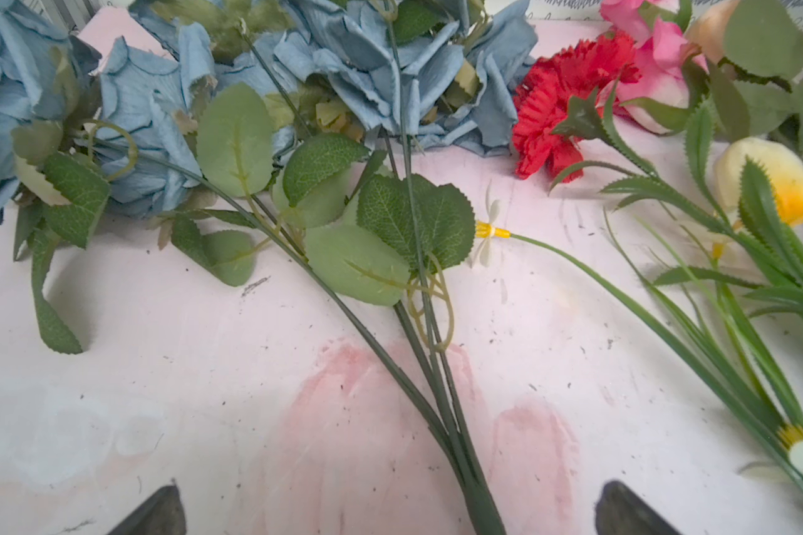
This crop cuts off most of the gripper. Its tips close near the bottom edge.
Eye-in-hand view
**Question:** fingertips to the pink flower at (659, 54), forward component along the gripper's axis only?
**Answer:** 19.5 centimeters in the pointing direction.

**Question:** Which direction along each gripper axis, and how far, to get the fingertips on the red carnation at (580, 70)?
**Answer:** Move 9.0 centimeters to the right, 7.7 centimeters up and 15.6 centimeters forward.

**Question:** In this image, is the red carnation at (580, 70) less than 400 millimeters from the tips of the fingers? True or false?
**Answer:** true

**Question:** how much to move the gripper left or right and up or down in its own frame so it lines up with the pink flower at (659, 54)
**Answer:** To line the gripper up with the pink flower at (659, 54) in its own frame, it should move 14.9 centimeters to the right and 8.2 centimeters up.

